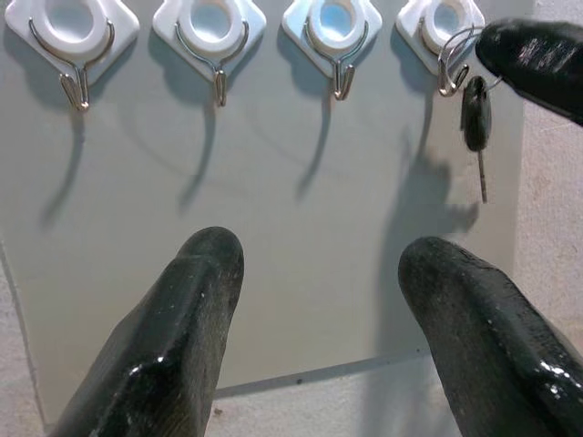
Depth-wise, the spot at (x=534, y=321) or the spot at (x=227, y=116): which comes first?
The spot at (x=534, y=321)
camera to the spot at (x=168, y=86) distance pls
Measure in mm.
179 mm
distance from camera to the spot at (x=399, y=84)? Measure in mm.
207 mm
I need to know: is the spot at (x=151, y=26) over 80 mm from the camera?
Yes
